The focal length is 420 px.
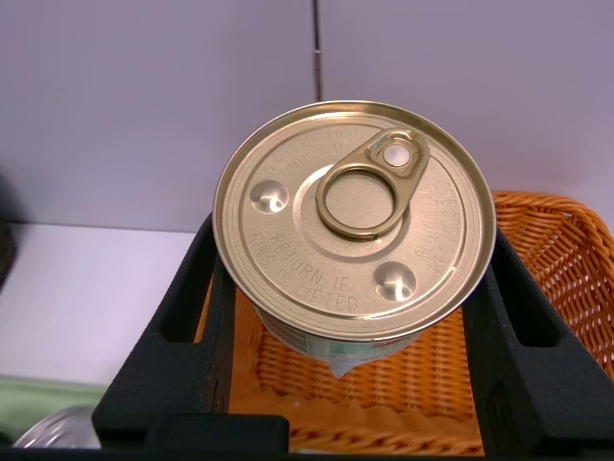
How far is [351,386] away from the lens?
0.33 meters

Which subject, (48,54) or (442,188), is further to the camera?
(48,54)

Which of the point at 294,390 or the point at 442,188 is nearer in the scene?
the point at 442,188

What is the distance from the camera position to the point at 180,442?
0.06 m

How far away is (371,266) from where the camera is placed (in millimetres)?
93

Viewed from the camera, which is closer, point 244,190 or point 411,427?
point 244,190

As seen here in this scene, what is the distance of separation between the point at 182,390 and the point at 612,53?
0.29 meters

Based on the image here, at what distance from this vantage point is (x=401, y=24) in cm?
24.0

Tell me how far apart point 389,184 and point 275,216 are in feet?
0.09

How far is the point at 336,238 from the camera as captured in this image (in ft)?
0.32

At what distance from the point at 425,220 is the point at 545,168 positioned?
265 mm

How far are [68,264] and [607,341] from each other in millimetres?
472

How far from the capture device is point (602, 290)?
28.5cm

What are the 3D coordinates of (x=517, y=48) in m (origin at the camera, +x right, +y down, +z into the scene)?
(0.124, -0.107, 0.244)

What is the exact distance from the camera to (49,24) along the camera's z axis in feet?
0.87

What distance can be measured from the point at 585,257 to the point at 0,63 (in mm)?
449

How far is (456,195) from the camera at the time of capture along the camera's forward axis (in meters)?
0.10

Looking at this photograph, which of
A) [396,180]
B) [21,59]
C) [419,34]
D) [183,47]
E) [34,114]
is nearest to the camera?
[396,180]

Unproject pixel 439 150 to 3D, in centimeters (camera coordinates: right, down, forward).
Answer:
(3.5, -2.1, 10.9)

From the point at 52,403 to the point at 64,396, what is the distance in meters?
0.01

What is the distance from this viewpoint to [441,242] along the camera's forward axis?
0.10 m

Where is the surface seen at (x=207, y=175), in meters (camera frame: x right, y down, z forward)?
(-0.087, -0.048, 0.363)

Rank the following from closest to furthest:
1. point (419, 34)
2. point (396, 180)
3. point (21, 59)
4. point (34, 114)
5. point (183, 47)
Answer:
point (396, 180) → point (419, 34) → point (183, 47) → point (21, 59) → point (34, 114)
